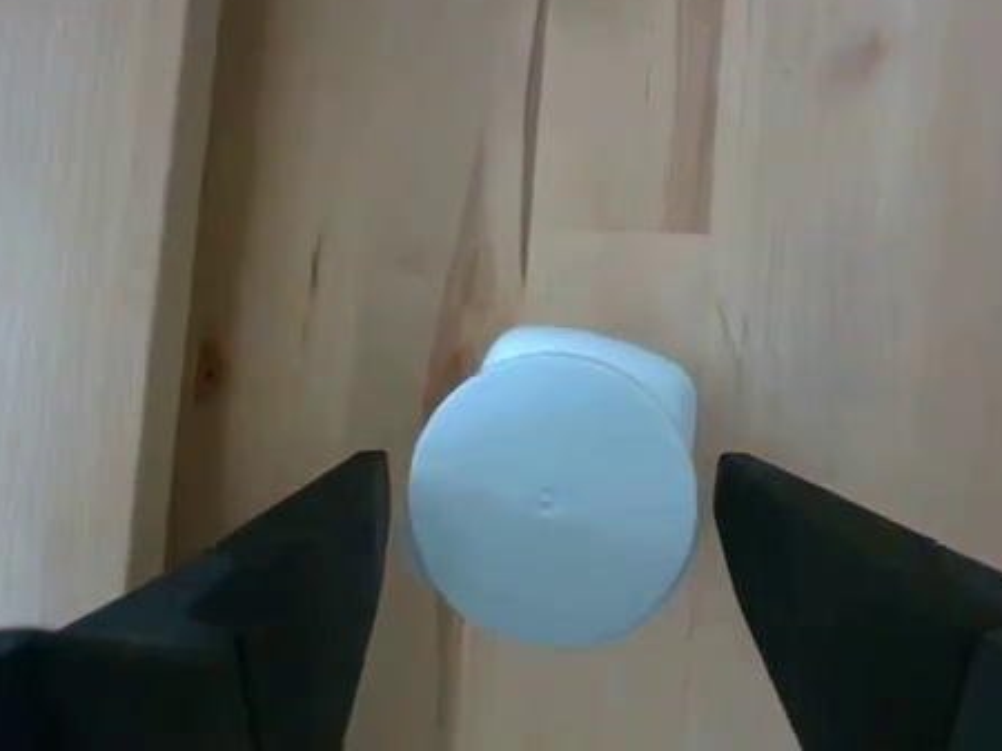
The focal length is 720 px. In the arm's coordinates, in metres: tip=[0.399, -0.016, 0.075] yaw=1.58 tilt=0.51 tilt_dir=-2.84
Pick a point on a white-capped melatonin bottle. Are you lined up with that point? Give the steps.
White-capped melatonin bottle: at (555, 495)
Spot straight below the gripper: (556, 482)
Gap right in the picture: about 0.001 m
Gap up in the picture: about -0.002 m
Picture right, in the arm's axes = (cos(yaw), sin(yaw)) = (cos(1.58), sin(1.58)) = (-0.009, 1.000)
Picture up, in the arm's axes = (-sin(yaw), cos(yaw)) = (-1.000, -0.009)
Move = gap right * picture right + gap up * picture up = 0.001 * (-0.009, 1.000) + (-0.002) * (-1.000, -0.009) = (0.002, 0.001) m
Goal = tip + move = (0.399, -0.016) + (0.002, 0.001) = (0.401, -0.015) m
Distance to move = sqrt(0.002^2 + 0.001^2) = 0.002 m
Lined up (within 0.02 m)? 0.002 < 0.02, so yes
